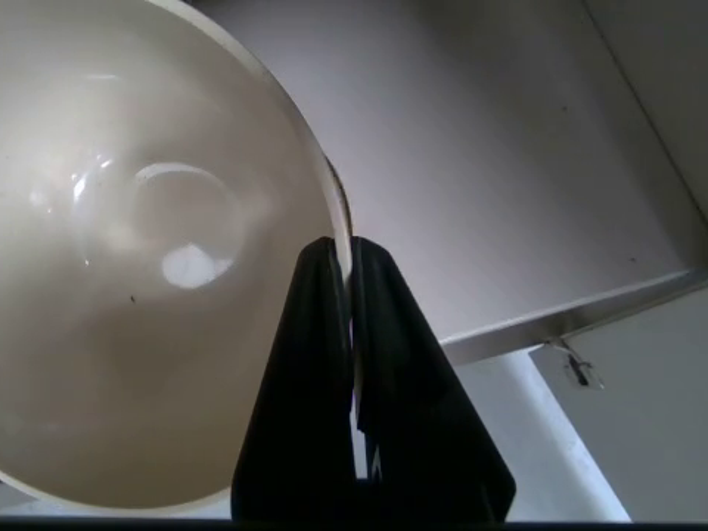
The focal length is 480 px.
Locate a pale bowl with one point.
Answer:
[89, 251]

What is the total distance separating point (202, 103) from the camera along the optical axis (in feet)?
0.506

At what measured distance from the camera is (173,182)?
18.0 cm

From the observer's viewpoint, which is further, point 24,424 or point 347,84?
point 347,84

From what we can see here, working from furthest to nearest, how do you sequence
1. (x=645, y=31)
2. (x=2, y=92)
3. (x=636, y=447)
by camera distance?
(x=636, y=447) > (x=645, y=31) > (x=2, y=92)

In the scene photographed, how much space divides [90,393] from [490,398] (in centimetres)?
49.1

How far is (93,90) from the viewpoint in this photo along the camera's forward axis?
0.152 m

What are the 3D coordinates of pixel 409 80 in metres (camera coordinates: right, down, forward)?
(0.028, -0.094, 0.250)

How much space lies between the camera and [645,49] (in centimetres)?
20.6

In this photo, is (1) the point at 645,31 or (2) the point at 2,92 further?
(1) the point at 645,31

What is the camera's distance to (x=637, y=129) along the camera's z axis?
22.7 cm

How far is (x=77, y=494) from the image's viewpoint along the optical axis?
0.136 metres

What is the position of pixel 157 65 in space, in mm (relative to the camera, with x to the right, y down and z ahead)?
(-61, -62, 144)

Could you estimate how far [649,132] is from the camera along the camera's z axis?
226 mm

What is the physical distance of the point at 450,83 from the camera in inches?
9.69

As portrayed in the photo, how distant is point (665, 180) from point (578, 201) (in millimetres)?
35

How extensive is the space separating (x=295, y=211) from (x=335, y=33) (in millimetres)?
148
